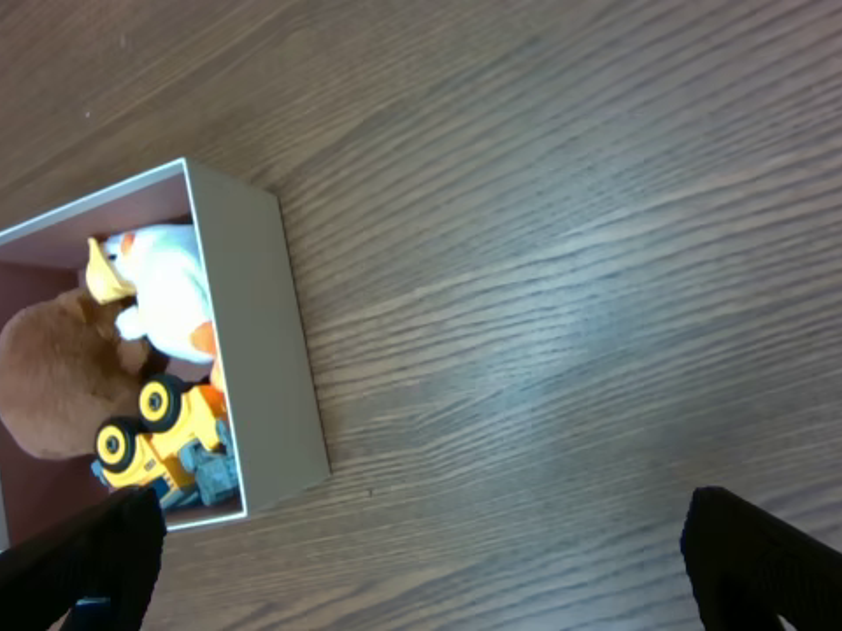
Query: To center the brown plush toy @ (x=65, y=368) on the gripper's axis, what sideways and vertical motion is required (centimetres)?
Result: 21.7 left, 10.5 down
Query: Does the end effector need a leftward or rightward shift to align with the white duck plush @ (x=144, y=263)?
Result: left
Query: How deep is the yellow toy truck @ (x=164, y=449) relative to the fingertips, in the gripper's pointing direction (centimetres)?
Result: 20.1
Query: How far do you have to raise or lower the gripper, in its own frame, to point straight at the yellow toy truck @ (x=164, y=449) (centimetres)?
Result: 14.4 down
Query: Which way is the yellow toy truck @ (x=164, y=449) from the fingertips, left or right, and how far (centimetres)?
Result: 15.1 left
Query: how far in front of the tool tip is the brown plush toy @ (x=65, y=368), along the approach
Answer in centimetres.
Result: 23.0
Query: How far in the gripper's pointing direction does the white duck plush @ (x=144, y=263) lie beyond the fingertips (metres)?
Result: 0.256
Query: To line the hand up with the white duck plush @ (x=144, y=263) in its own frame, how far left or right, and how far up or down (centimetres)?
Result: 16.7 left, 4.6 down
